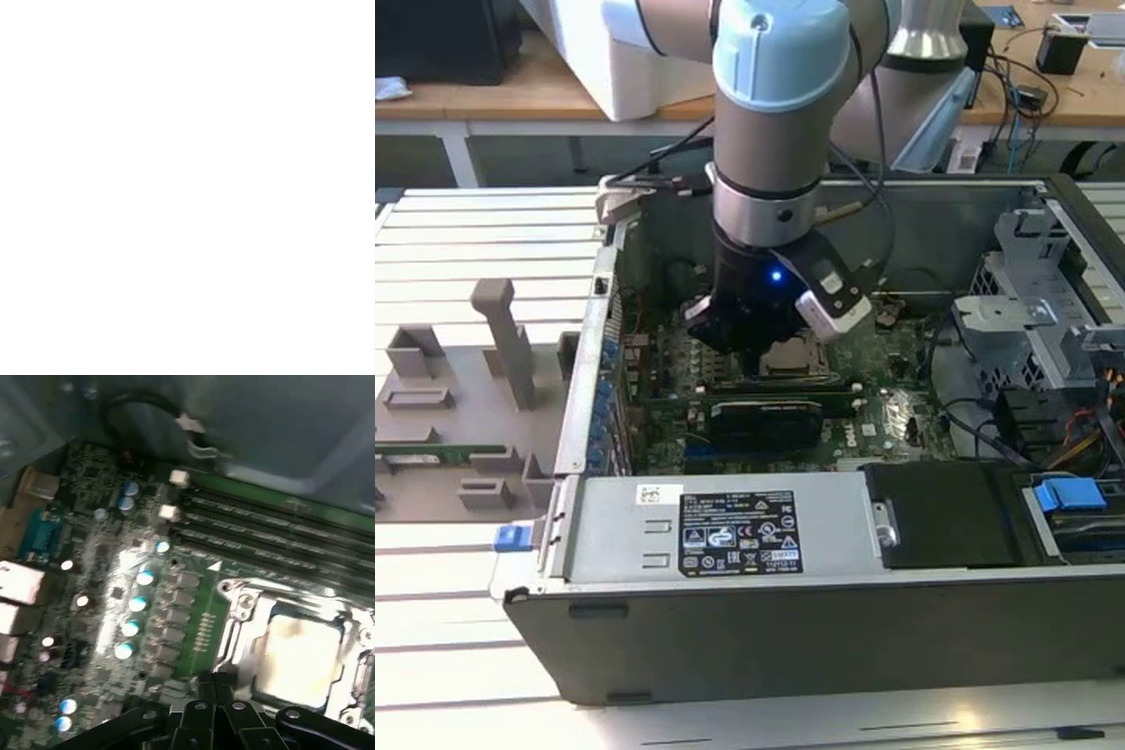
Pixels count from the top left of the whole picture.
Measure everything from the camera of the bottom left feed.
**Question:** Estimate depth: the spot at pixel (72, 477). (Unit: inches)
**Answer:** Roughly 7.5 in.

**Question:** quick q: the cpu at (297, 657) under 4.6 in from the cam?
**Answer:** Nope

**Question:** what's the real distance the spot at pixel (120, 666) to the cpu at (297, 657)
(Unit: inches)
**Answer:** Straight line: 3.9 in.

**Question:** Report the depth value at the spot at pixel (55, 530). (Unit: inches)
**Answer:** About 7.3 in from the camera.

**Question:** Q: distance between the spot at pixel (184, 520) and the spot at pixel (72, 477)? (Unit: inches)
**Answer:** 2.9 in

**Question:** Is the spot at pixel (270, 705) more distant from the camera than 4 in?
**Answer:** Yep

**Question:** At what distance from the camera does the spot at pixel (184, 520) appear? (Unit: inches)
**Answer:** 7.0 in.

